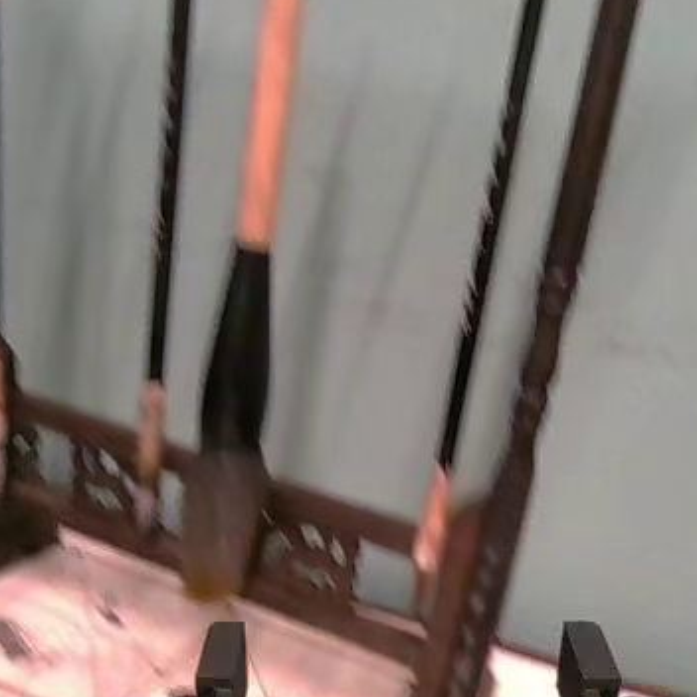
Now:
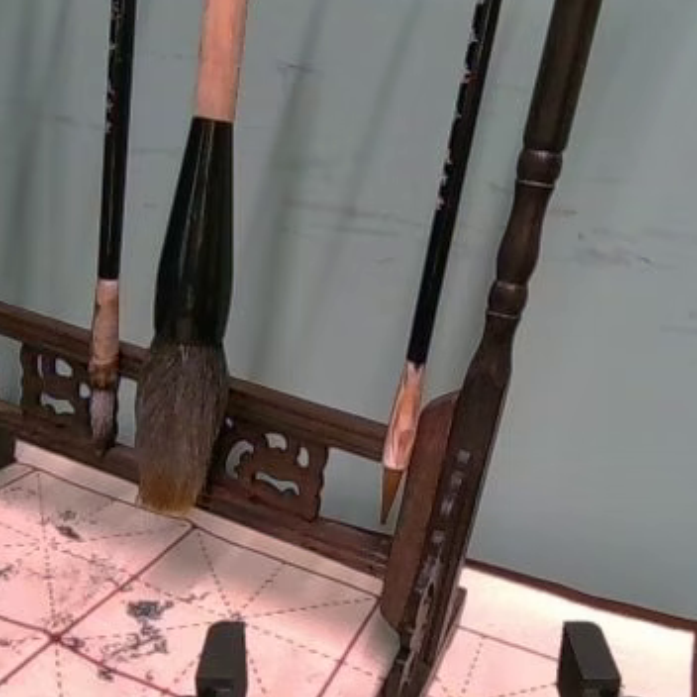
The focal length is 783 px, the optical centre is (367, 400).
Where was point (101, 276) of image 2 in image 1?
[148, 380]
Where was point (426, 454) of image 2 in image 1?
[455, 551]
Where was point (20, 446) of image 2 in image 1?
[66, 531]
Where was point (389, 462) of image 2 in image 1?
[419, 558]
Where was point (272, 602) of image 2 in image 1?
[307, 691]
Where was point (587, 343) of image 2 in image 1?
[610, 432]
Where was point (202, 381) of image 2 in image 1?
[243, 481]
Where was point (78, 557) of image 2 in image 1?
[121, 643]
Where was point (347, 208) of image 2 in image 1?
[377, 306]
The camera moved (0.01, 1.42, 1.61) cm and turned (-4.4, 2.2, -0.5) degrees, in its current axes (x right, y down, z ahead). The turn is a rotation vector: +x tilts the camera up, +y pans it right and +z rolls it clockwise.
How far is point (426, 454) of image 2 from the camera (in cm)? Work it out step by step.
Match in image 1: (455, 551)
Lens distortion: small
Without the rotation = (455, 551) rotated by (4.4, -2.2, 0.5) degrees = (423, 490)
Disparity in y = 490 − 454 = 36 px
Pixels from centre = 490 − 400 = 90 px
Depth = (focal length × move down − pixels from centre × move ahead) / disparity = (783 × 1.42 − 90 × 1.61) / 36 = (1111.86 − 144.9) / 36 = 966.96 / 36 = 26.9 cm
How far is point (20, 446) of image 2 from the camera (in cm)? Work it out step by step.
Match in image 1: (66, 531)
Lens distortion: small
Without the rotation = (66, 531) rotated by (4.4, -2.2, 0.5) degrees = (33, 469)
Disparity in y = 469 − 446 = 23 px
Pixels from centre = 469 − 400 = 69 px
Depth = (focal length × move down − pixels from centre × move ahead) / disparity = (783 × 1.42 − 69 × 1.61) / 23 = (1111.86 − 111.09) / 23 = 1000.77 / 23 = 43.5 cm
